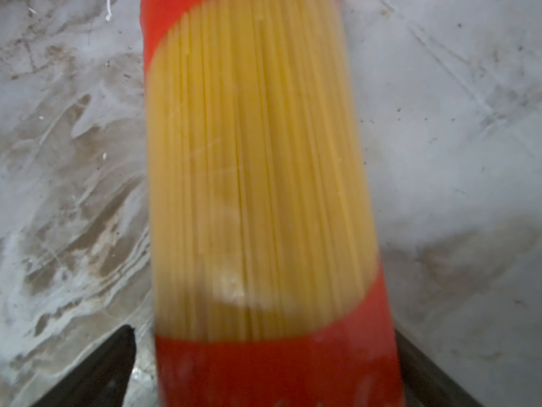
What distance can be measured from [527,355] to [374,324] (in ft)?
0.242

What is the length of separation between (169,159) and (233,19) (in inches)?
2.01

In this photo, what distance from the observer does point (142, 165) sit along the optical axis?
0.111 m

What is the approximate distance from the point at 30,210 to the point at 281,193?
0.122 metres

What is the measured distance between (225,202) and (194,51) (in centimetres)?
5.2

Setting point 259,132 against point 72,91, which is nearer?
point 259,132

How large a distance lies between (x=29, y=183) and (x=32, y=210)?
0.013 m

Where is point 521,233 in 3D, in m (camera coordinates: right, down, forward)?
(0.099, 0.011, 0.106)

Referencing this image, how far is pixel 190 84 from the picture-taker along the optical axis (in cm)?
8.4

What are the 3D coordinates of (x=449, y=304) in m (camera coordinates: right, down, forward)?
(0.070, 0.037, 0.104)

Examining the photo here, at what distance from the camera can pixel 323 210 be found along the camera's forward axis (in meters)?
0.077

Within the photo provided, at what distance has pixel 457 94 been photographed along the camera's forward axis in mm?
112

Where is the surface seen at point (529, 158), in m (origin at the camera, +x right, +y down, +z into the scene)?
(0.106, -0.017, 0.109)

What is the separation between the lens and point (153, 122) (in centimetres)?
8.8

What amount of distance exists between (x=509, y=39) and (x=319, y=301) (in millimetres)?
136

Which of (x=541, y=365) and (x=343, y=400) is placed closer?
(x=343, y=400)

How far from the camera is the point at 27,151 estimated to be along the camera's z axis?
0.114 metres

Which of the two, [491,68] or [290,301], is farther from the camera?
[491,68]

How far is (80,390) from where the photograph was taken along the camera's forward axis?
6.3cm

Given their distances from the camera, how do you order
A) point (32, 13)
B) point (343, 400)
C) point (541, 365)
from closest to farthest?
1. point (343, 400)
2. point (541, 365)
3. point (32, 13)

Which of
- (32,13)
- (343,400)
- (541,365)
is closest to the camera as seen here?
(343,400)

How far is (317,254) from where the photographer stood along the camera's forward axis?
75 mm

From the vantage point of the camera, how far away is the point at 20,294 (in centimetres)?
10.7
